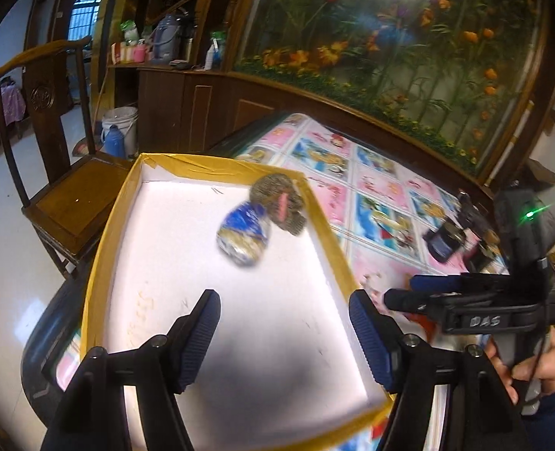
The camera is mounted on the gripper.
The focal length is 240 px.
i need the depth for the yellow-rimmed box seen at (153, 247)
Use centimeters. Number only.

22.2

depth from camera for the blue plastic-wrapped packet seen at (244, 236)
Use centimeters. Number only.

23.0

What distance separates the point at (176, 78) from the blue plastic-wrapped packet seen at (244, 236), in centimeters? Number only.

142.0

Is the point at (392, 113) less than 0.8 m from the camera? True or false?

false

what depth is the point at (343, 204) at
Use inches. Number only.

15.6

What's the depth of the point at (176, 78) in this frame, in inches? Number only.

45.0

